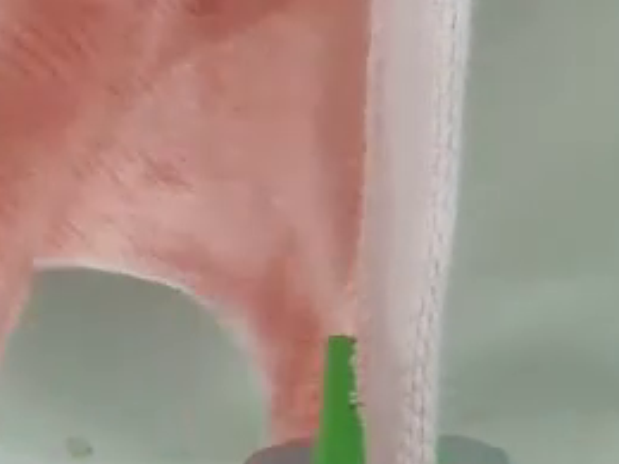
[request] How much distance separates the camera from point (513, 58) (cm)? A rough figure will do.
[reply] 45
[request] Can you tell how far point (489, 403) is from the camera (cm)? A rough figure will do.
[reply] 50
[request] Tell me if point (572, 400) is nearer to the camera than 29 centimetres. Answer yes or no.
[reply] no
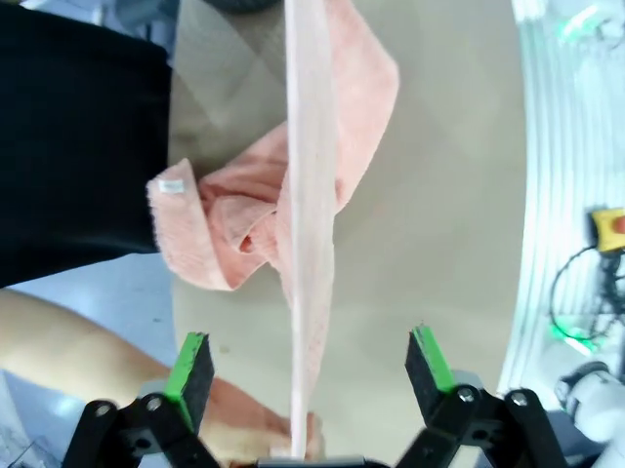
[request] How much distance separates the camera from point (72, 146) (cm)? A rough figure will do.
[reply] 38
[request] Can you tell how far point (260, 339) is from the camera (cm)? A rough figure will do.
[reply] 59
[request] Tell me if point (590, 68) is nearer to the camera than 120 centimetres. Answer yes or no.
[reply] yes
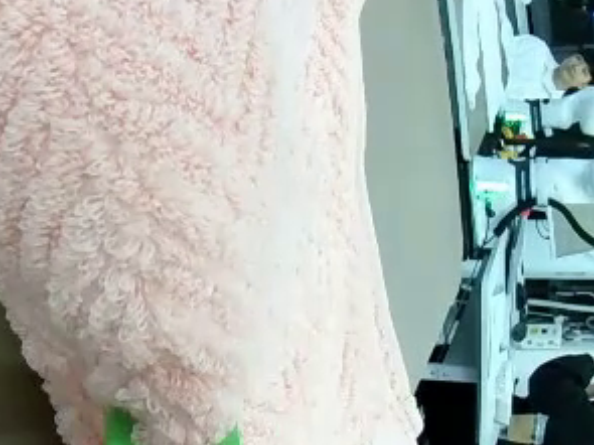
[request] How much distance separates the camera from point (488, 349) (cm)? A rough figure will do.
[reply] 177
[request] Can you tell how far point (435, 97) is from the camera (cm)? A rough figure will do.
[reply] 69
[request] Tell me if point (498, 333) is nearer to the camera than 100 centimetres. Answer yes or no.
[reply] no
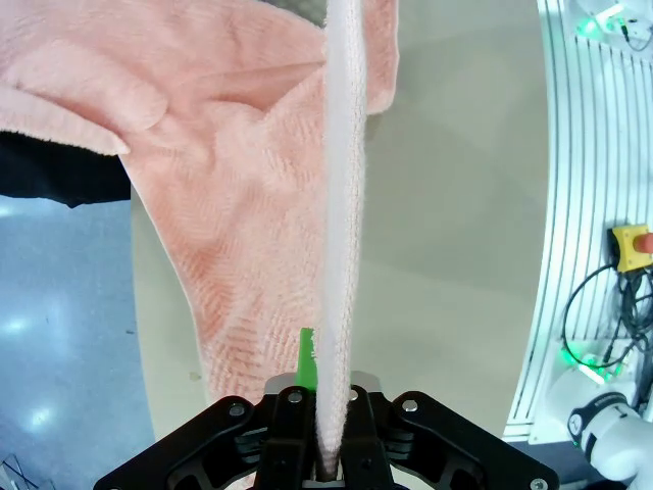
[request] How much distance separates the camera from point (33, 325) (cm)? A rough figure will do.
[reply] 167
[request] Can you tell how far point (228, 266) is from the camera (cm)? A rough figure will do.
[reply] 42
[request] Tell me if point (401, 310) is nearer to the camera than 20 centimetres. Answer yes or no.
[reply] no
